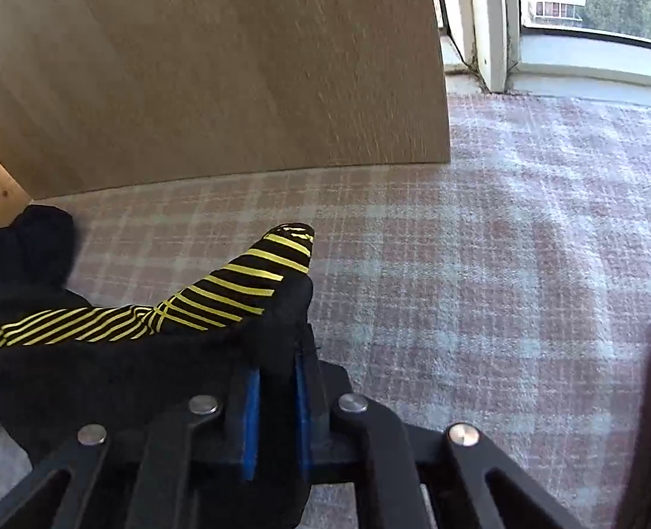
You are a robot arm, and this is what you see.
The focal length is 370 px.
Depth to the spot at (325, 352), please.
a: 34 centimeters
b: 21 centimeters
b
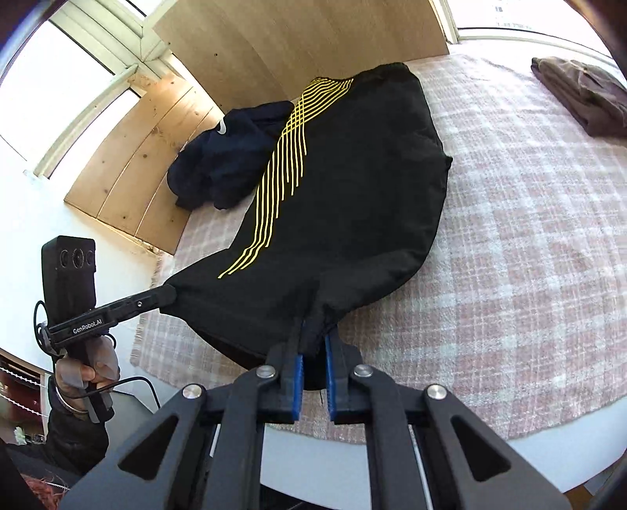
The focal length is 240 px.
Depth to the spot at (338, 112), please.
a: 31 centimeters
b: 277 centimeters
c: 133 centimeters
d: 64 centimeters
a
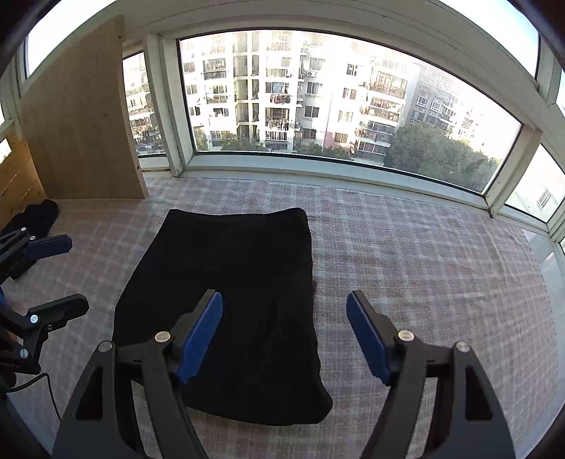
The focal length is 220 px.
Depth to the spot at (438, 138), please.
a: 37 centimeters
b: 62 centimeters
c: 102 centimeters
a
